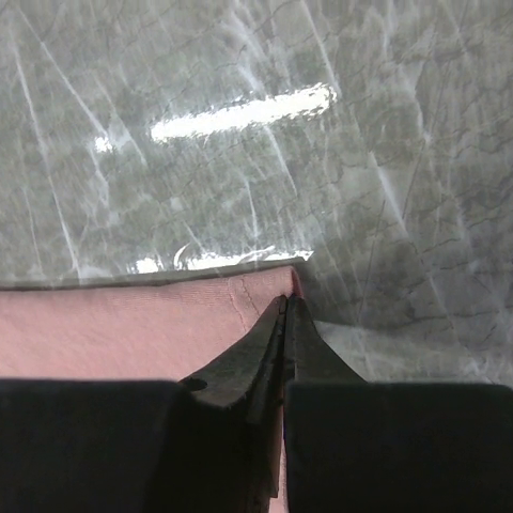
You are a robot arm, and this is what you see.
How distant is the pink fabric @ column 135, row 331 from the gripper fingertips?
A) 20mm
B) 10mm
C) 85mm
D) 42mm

C

